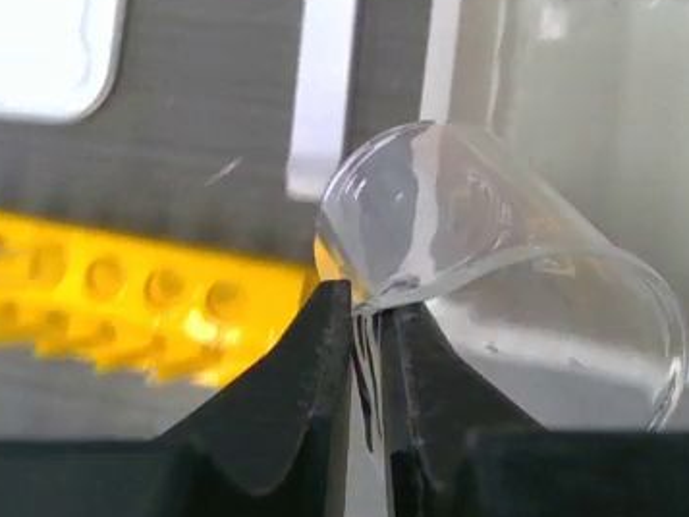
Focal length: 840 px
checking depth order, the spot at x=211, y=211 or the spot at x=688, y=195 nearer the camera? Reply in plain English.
The spot at x=688, y=195 is the nearer one.

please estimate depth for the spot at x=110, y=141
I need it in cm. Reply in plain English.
It's about 50.9 cm away.

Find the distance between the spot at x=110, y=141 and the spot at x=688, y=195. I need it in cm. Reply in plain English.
Just about 33.3 cm.

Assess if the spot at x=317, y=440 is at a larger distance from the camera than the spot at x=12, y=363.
no

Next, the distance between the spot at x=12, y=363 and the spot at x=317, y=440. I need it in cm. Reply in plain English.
I'd say 48.7 cm.

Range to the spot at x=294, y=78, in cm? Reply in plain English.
Roughly 48.2 cm from the viewpoint.

